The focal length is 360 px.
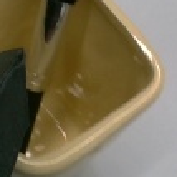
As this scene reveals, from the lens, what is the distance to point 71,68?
0.205 m

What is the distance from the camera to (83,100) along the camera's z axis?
21.0 cm

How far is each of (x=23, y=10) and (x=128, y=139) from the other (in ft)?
0.441

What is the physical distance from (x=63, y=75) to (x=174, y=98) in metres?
0.121

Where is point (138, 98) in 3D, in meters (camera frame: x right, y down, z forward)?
(0.020, 0.004, 0.145)

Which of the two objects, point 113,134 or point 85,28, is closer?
point 113,134

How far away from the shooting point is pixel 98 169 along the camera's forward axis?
24.9 centimetres

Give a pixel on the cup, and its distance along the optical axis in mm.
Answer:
(86,146), 132 mm

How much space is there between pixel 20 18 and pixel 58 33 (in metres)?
0.022

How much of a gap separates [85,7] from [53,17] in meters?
0.017

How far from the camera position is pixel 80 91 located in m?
0.208

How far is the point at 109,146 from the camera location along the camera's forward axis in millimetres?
259

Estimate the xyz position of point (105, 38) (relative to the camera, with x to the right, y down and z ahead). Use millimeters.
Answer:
(8, -24, 171)

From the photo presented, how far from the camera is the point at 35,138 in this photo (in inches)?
9.37

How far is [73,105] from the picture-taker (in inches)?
8.71

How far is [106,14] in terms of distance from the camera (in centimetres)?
16.2
